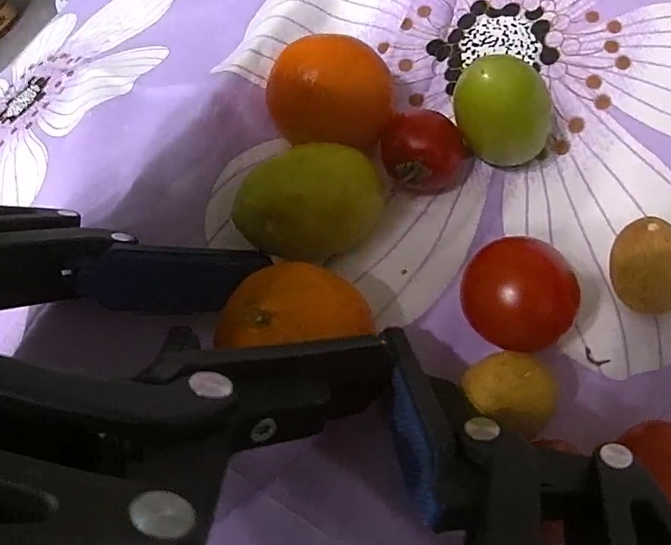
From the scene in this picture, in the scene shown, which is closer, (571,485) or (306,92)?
(571,485)

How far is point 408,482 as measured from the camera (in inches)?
3.28

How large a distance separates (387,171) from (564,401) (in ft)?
0.299

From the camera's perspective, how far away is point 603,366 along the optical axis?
114 mm

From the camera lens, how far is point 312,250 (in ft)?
0.455

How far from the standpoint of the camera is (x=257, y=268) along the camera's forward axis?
0.449ft

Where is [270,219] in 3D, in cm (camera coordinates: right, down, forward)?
(-1.9, -1.5, 13.4)

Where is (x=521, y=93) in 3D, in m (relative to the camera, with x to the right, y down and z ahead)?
(0.056, -0.051, 0.123)

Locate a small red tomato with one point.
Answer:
(662, 462)

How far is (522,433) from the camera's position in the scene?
3.83 inches

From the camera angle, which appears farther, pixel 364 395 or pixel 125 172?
pixel 125 172

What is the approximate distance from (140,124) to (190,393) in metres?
0.162

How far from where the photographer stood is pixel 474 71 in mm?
127

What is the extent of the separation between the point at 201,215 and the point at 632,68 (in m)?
0.167

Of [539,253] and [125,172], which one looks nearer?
[539,253]

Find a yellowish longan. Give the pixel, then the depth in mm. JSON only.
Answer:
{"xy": [509, 393], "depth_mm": 99}

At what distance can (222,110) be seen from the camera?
160 millimetres

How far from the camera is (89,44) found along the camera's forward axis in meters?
0.272

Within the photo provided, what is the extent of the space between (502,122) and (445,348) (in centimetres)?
6.8
